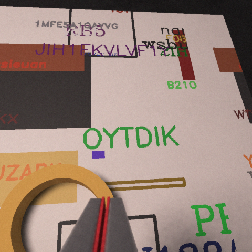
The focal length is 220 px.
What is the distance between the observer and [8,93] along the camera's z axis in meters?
0.257

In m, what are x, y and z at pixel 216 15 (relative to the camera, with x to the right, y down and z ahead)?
(0.147, -0.177, 0.348)

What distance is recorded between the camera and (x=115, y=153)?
23.9 centimetres

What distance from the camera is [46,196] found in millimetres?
215

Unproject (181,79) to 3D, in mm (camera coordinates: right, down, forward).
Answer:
(75, -63, 290)

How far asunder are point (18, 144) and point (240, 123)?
0.859ft

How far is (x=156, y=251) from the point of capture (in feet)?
0.669

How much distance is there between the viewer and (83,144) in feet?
0.787

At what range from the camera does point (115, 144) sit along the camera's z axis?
0.799 feet

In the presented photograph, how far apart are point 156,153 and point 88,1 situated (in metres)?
0.260

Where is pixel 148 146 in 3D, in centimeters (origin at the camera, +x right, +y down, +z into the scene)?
(2.6, 2.4, 24.6)

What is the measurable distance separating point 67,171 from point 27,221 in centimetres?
6.1

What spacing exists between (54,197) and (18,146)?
0.069m

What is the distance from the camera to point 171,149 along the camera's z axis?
0.247 m

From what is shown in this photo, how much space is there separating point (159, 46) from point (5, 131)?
0.226 meters

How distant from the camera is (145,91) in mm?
276

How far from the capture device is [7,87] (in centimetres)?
26.0
